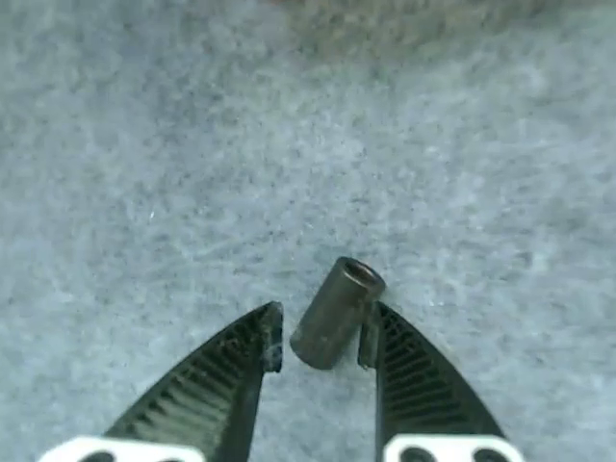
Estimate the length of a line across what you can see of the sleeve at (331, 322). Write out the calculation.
Physical size ≈ 3.7 cm
Endpoints: (307, 363), (366, 266)
Apparent size = √((366 − 307)² + (363 − 266)²) = 114 px
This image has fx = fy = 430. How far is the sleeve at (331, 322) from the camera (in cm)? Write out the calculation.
Depth = focal length × physical size ÷ apparent size = 430 × 3.7 ÷ 114 = 14.0 cm
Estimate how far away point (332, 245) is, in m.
0.148
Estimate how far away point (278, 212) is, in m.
0.153
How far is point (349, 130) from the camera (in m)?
0.140
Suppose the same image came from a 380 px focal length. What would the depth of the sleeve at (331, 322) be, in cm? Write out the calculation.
Depth = focal length × physical size ÷ apparent size = 380 × 3.7 ÷ 114 = 12.3 cm
